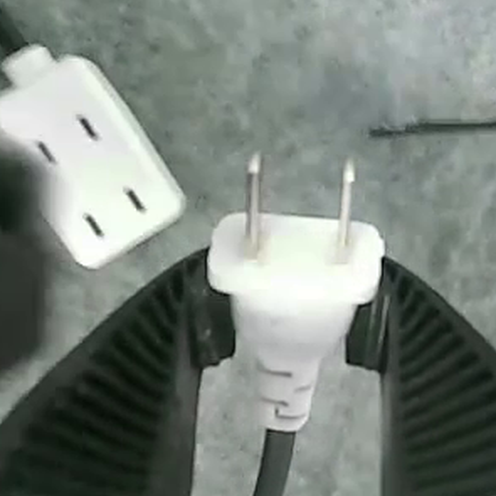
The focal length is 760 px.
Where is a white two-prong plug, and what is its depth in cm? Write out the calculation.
Position in the image: (296, 276)
Endpoints: (211, 244), (352, 318)
Apparent span = √((352 − 211)² + (318 − 244)²) = 159 px
Real span ≈ 2.7 cm
Distance = focal length × real span ÷ apparent span = 760 × 2.7 ÷ 159 = 12.9 cm
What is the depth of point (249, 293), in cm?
12.2
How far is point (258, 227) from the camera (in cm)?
12.6
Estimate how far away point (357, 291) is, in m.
0.12
